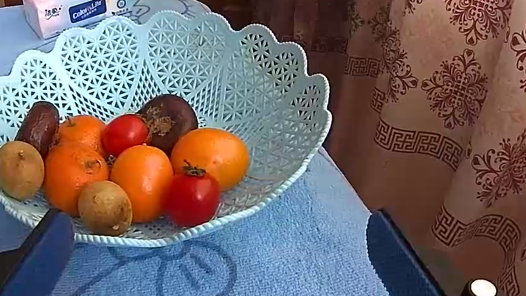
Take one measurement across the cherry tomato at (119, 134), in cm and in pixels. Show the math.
Actual size ≈ 2.8 cm
Edges: (102, 143), (145, 122)
Size in pixels = √((145 - 102)² + (143 - 122)²) = 48 px
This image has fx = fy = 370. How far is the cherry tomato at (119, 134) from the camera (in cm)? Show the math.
Depth = focal length × actual size / size in pixels = 370 × 2.8 / 48 = 21.6 cm
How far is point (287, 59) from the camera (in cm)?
25.3
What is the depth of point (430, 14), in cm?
49.9
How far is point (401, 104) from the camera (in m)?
0.587
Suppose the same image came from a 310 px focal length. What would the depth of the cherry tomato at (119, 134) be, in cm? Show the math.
Depth = focal length × actual size / size in pixels = 310 × 2.8 / 48 = 18.1 cm
